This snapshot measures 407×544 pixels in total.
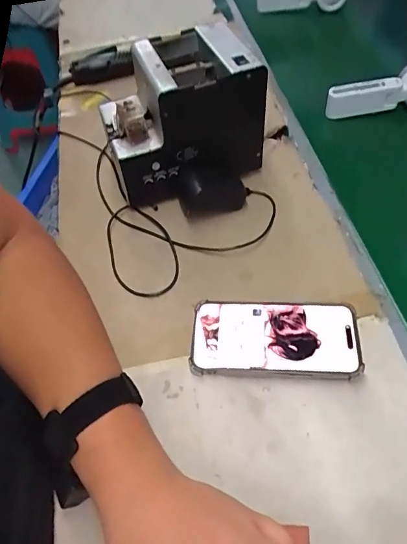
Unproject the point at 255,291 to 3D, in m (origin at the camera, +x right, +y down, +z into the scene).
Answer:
(0.056, 0.022, 0.471)

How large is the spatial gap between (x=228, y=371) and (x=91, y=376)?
0.463ft

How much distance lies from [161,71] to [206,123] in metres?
0.075

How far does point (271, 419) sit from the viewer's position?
0.391m

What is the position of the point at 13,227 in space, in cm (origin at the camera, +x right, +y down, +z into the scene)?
(-15.6, -3.6, 35.4)

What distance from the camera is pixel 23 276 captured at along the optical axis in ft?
1.104

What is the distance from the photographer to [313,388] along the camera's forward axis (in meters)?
0.400

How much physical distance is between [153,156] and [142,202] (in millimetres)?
78

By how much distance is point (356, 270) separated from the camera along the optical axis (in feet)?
1.561

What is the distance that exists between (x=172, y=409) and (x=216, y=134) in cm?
31.8

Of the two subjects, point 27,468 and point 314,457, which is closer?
point 314,457

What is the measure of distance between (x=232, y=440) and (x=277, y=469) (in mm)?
44

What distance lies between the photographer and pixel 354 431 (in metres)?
0.380

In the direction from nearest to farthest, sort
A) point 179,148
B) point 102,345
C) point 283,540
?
point 283,540 → point 102,345 → point 179,148

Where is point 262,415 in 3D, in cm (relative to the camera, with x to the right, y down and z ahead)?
(5.4, 13.0, 39.3)

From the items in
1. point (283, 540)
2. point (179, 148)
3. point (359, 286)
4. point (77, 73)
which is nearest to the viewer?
point (283, 540)

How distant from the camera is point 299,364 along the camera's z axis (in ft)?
1.342

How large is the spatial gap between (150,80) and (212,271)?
227mm

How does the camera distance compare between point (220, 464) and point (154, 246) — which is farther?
point (154, 246)

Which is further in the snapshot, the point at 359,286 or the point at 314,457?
the point at 359,286

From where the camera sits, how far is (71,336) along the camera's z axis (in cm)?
32.8

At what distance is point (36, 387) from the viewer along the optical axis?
1.079 feet

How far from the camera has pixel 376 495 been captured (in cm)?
34.9
